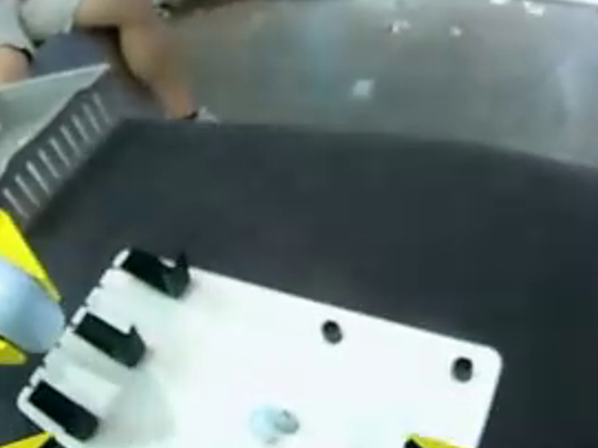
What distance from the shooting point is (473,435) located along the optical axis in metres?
0.208

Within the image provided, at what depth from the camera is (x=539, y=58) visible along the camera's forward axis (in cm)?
176.5

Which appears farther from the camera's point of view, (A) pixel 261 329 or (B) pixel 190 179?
(B) pixel 190 179

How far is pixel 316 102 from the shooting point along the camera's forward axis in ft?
6.127

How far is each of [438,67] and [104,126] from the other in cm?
166.6

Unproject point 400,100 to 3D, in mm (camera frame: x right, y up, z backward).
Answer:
(397, 483, -1750)

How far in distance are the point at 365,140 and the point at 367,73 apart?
166.0 centimetres

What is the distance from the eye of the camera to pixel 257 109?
1951mm

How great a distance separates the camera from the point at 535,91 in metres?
1.608

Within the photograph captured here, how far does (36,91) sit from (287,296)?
1.784 ft

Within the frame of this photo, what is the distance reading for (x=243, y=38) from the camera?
257.2 centimetres

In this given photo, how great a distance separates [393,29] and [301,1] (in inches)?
35.56

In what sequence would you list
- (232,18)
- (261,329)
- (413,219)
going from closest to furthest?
(261,329) → (413,219) → (232,18)

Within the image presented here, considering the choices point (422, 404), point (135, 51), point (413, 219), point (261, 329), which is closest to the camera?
point (422, 404)

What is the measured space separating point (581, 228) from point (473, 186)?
8.8cm

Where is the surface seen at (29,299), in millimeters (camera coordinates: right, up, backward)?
(-89, -23, -135)

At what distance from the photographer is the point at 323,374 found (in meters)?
0.255

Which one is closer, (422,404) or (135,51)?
(422,404)

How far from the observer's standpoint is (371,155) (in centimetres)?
38.6

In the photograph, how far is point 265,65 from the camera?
2236 mm

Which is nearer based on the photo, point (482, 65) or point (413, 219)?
point (413, 219)

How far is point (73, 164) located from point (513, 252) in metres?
0.465

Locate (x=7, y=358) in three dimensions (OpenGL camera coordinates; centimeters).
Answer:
(-10.5, -4.7, -14.1)
